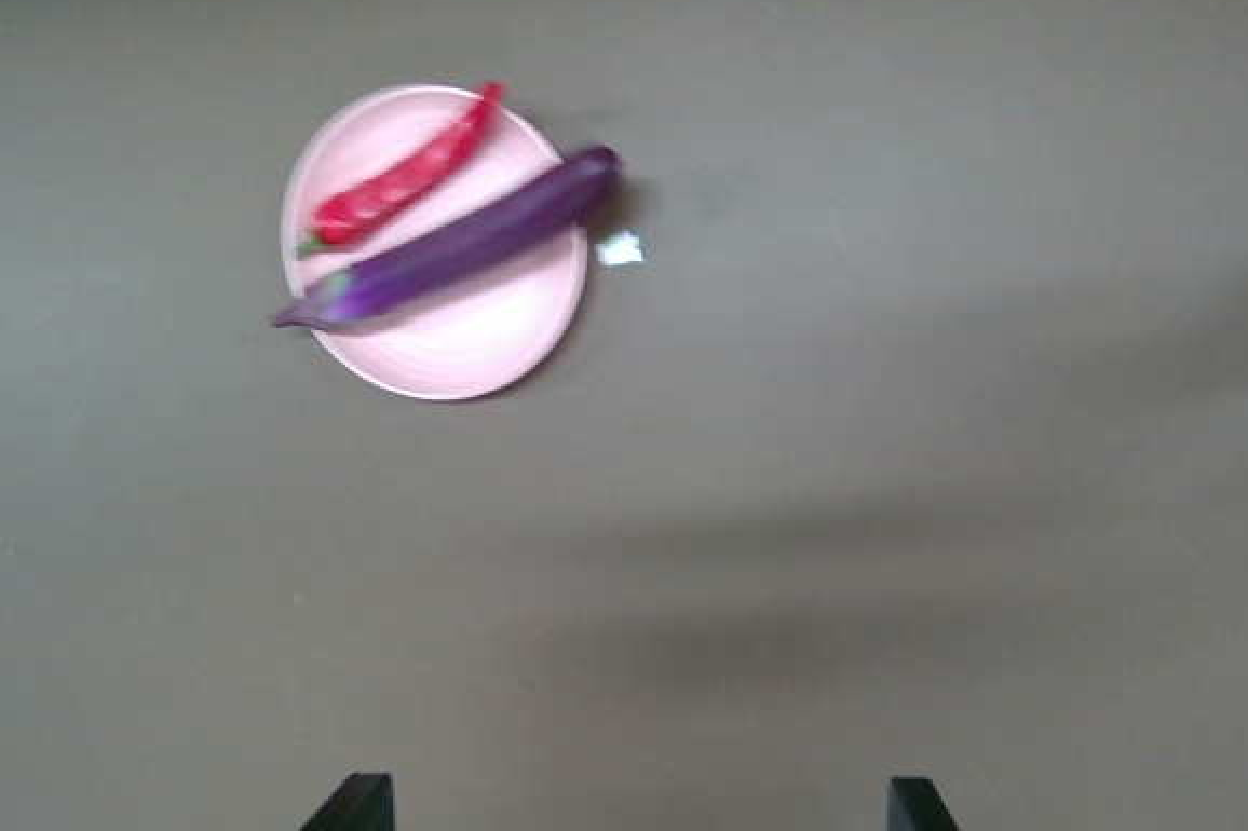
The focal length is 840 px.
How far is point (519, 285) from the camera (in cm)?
55.7
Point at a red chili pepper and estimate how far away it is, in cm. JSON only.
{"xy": [353, 214], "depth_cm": 53.1}
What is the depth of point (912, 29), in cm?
51.6
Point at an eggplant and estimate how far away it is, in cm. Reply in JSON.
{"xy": [368, 290], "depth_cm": 52.0}
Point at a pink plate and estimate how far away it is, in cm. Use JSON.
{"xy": [491, 327], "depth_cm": 56.3}
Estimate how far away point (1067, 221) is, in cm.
52.7
